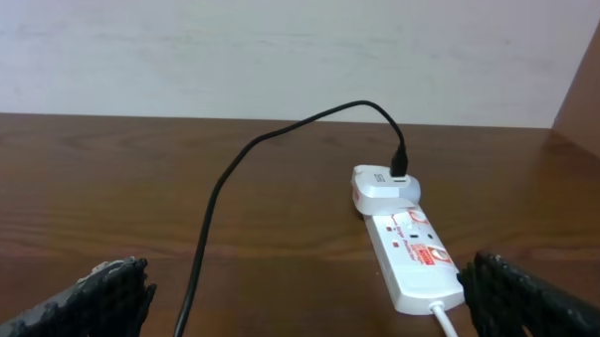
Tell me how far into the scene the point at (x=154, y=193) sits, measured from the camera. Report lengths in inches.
Seen from the camera, the point at (x=154, y=193) lies at a depth of 16.7 in.

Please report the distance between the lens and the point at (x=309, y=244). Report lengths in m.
Along the camera's viewing axis, the point at (x=309, y=244) is 0.350 m out.

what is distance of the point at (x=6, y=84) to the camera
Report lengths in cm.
From the viewpoint of this photo, the point at (x=6, y=84) is 57.1 cm away.

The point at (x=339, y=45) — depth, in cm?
The point at (x=339, y=45) sits 56.7 cm from the camera.

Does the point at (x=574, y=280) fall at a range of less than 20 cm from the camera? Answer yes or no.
No.

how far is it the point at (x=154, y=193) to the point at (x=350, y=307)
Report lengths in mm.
Taking depth into account, the point at (x=154, y=193) and the point at (x=350, y=307) are 289 mm apart.

